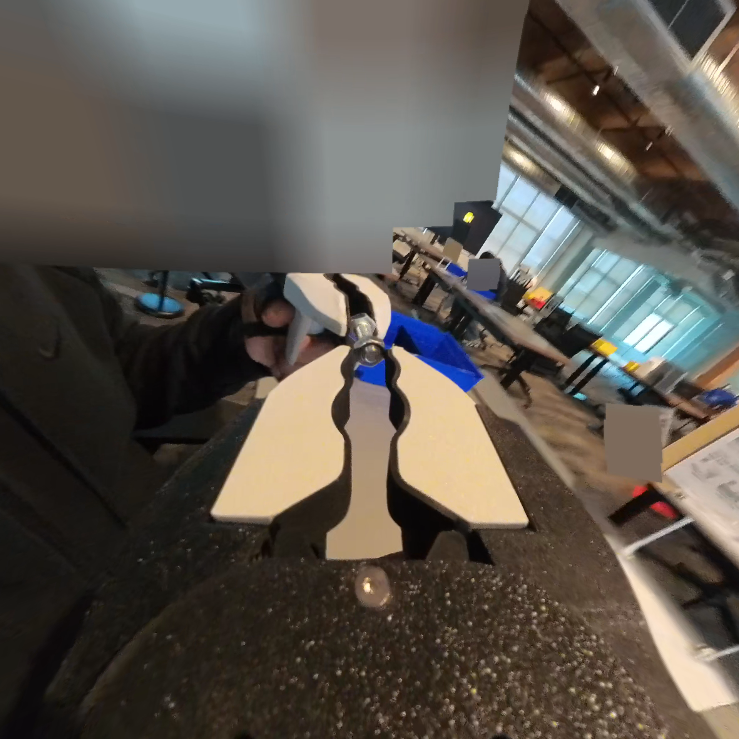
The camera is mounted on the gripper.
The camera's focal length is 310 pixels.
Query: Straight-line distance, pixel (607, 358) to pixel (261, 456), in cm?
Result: approx 513.5 cm
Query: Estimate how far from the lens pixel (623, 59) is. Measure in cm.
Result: The camera is 216.5 cm from pixel (623, 59).
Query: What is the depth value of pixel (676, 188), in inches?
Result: I'd estimate 189.4 in.
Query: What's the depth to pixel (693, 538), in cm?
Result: 261.3 cm, roughly.
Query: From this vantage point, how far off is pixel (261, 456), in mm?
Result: The camera is 74 mm from pixel (261, 456).
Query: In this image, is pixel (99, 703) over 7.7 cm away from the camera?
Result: No.
